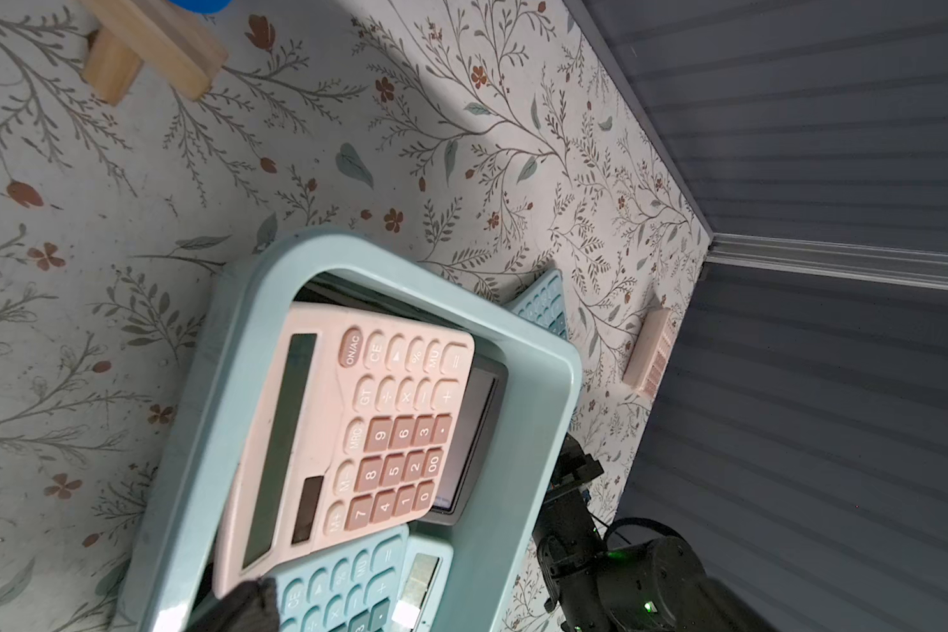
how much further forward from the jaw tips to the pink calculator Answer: 10.8 centimeters along the approach axis.
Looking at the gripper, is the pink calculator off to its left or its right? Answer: Going by the photo, left.
